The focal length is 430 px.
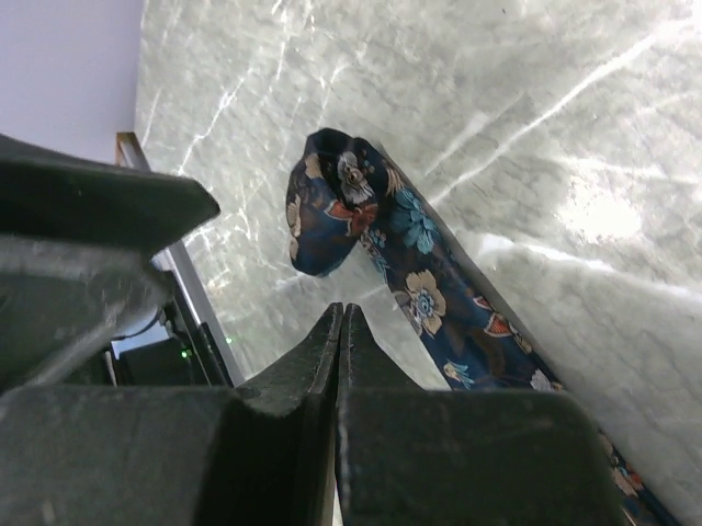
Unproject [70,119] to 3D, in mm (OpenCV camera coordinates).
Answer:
(-321, -157, 475)

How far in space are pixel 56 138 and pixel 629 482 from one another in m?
0.591

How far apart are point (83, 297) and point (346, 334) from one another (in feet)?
0.210

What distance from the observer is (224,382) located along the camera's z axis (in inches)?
15.25

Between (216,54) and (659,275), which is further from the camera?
(216,54)

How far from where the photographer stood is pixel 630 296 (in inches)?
4.81

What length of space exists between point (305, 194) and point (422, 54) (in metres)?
0.069

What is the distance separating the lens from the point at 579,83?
122 millimetres

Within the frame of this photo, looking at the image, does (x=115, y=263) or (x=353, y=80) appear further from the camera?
(x=353, y=80)

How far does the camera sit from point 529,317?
0.148 m

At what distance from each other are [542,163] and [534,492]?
12.4 centimetres

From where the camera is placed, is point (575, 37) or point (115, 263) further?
point (575, 37)

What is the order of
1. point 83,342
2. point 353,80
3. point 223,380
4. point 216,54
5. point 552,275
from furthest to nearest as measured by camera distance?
point 223,380
point 216,54
point 353,80
point 552,275
point 83,342

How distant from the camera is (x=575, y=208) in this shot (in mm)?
129

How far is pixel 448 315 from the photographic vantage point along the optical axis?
0.158 meters

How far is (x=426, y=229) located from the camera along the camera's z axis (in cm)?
16.6

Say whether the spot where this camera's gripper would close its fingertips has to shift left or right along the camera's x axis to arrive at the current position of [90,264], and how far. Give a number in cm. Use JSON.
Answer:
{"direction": "left", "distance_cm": 5.7}

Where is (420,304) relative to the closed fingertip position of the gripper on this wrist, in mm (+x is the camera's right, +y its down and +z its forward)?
(30, -1, 23)

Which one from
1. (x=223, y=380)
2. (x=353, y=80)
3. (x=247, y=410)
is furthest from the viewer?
(x=223, y=380)

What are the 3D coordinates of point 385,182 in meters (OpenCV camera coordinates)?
(0.011, -0.032, 0.176)

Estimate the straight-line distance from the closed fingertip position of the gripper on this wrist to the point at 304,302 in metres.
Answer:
0.117

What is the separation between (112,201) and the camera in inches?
5.11

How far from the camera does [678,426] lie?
0.389ft

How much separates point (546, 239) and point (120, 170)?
5.33 inches

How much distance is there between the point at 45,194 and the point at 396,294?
5.14 inches

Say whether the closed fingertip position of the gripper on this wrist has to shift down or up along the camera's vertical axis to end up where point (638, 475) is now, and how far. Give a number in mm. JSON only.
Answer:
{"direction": "down", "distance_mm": 46}

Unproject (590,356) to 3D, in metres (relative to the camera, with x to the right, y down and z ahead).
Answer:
(0.072, 0.030, 0.134)
